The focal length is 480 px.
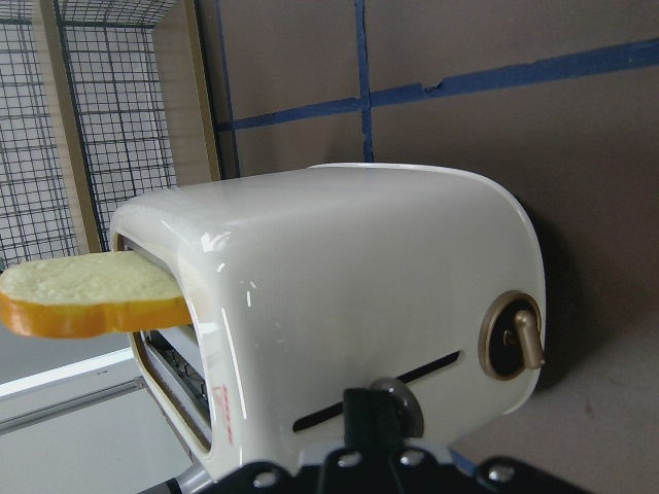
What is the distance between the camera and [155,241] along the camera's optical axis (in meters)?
0.21

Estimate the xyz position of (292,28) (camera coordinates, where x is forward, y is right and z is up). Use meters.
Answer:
(0.385, -0.031, 0.176)

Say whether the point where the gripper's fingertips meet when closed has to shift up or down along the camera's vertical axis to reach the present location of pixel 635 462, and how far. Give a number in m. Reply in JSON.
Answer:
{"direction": "down", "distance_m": 0.041}

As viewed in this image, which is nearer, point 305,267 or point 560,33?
point 305,267

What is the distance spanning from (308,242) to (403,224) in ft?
0.14

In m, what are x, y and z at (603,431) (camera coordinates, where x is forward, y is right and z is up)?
(0.228, 0.130, -0.088)

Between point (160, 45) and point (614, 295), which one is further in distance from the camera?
point (160, 45)

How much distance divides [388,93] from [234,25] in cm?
24.2

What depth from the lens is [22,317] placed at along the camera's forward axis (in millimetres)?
184

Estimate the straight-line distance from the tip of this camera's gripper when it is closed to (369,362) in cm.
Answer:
2.2

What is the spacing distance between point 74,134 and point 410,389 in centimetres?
47.7

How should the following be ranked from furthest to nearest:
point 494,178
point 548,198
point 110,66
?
point 110,66
point 494,178
point 548,198

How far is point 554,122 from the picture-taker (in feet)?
0.72

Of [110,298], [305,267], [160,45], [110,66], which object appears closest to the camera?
[305,267]

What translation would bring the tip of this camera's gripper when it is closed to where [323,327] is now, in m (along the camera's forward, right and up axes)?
(0.006, -0.014, 0.030)

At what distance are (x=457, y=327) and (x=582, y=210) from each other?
0.08 meters

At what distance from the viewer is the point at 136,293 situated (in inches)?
7.89

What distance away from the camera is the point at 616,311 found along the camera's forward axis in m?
0.21

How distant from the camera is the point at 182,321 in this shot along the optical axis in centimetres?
20.6

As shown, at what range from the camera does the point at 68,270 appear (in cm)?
21.8

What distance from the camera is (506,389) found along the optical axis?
0.22m

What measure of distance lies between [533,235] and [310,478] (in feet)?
0.52

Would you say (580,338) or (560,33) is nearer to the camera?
(560,33)

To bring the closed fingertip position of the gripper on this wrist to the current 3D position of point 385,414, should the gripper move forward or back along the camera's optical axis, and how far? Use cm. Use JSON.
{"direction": "back", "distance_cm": 2.3}

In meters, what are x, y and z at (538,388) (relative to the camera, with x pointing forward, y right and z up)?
(0.255, 0.110, -0.075)

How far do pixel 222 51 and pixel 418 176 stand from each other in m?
0.35

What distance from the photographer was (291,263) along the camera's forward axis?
0.17 metres
